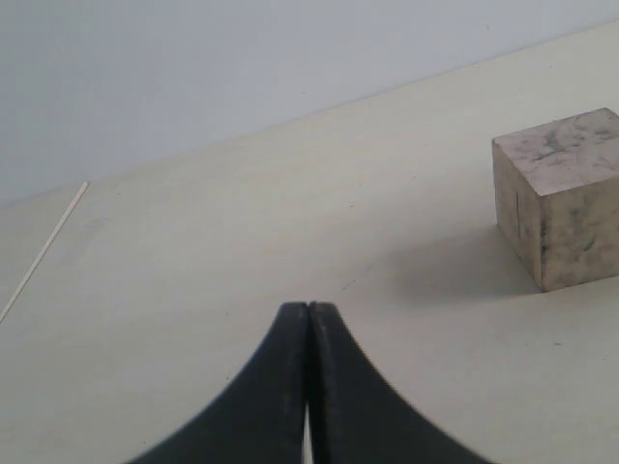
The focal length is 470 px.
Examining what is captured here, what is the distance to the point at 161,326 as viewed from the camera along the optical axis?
408 millimetres

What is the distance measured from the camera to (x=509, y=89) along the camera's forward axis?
54.7cm

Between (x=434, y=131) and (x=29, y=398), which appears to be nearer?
(x=29, y=398)

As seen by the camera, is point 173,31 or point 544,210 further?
point 173,31

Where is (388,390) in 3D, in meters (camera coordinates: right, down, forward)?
(0.013, 0.030, 0.079)

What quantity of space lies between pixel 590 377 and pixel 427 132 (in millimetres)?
318

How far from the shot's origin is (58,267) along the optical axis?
0.541 meters

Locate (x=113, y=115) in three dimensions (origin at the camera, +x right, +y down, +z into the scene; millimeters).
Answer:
(-267, -131, 660)

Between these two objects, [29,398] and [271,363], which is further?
[29,398]

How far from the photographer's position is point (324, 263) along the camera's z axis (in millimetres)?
403

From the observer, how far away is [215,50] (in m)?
0.617

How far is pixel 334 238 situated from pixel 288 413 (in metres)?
0.357

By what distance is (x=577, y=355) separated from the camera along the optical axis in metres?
0.270

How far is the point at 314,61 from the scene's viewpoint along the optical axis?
625 mm

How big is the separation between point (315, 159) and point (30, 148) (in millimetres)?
424

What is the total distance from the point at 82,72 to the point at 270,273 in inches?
16.18

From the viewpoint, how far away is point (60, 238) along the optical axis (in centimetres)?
59.4

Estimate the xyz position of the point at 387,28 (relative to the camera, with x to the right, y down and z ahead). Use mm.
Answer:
(101, -231, 606)

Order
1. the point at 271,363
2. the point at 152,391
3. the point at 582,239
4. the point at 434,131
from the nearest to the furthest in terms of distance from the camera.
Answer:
1. the point at 271,363
2. the point at 582,239
3. the point at 152,391
4. the point at 434,131

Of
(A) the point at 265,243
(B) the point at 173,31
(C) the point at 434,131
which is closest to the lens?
(A) the point at 265,243

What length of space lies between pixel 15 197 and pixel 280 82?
0.440m

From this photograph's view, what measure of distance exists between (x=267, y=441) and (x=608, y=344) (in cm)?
27.4

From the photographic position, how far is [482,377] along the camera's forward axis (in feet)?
0.919
